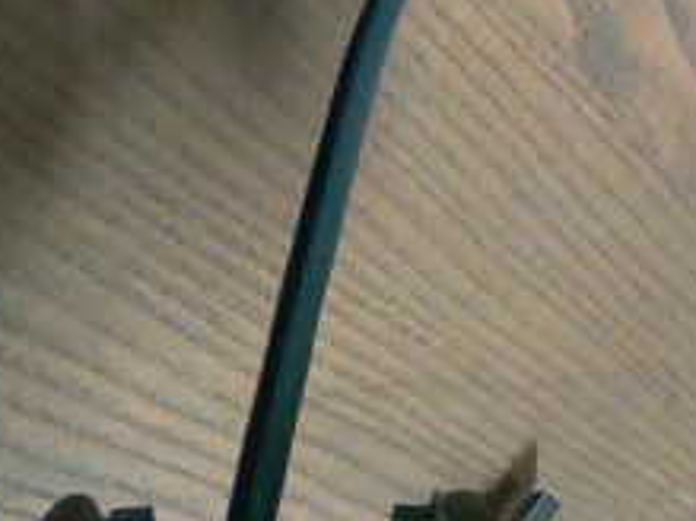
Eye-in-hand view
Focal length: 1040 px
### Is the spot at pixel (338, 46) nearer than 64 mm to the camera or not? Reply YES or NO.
NO

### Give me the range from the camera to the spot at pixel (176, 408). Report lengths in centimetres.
15.0 cm

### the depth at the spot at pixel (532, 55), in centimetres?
17.5 cm

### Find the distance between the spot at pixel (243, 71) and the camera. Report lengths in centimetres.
13.8 cm

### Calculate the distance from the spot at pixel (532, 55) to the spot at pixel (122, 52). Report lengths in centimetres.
7.8 cm

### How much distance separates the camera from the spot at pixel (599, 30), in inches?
7.3 in

